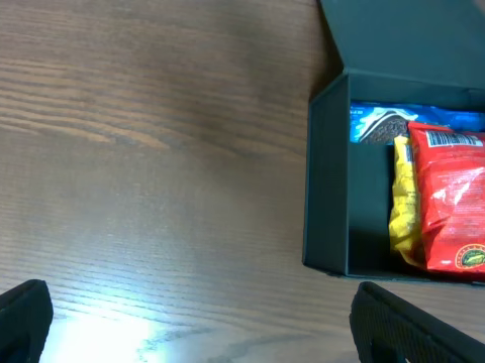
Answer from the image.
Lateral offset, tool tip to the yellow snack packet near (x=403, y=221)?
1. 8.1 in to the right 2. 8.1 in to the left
1
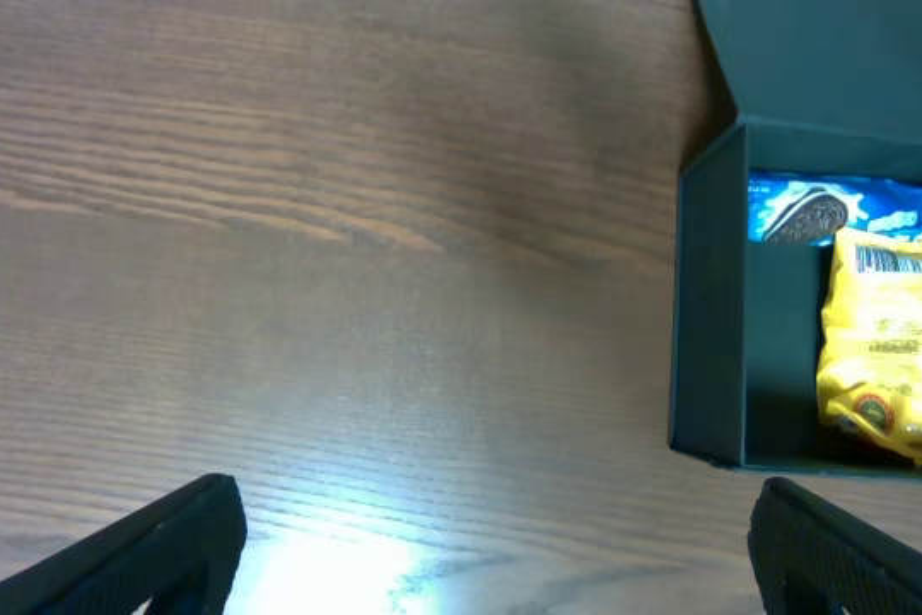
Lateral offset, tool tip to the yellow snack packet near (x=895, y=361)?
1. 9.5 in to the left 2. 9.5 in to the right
2
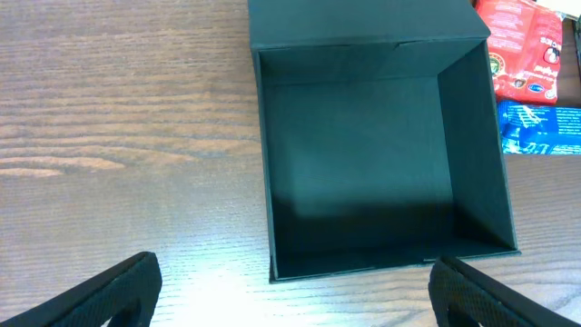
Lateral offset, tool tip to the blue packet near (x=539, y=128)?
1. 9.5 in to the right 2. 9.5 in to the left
1
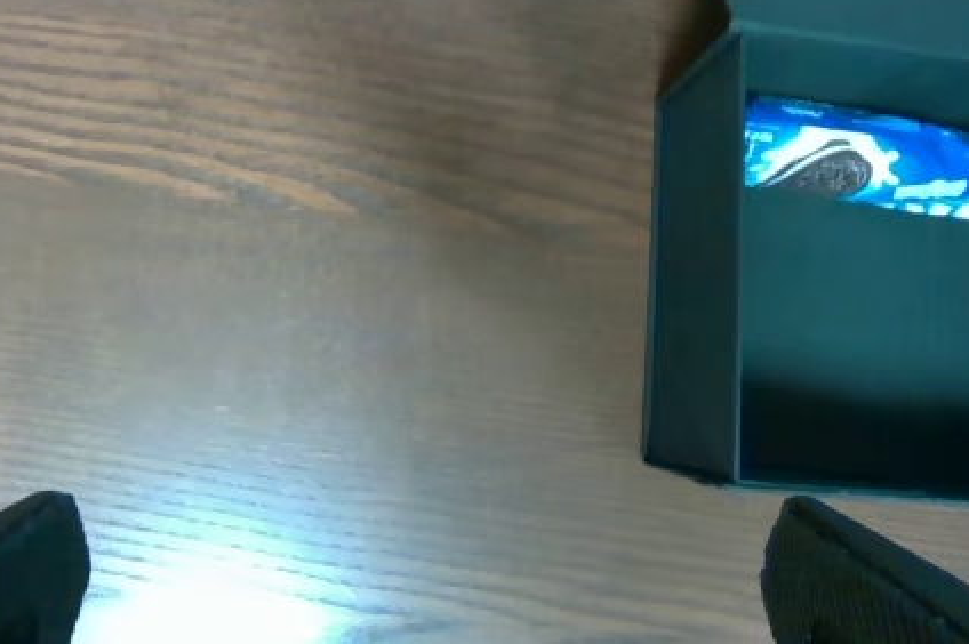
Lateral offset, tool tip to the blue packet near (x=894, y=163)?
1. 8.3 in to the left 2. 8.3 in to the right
2
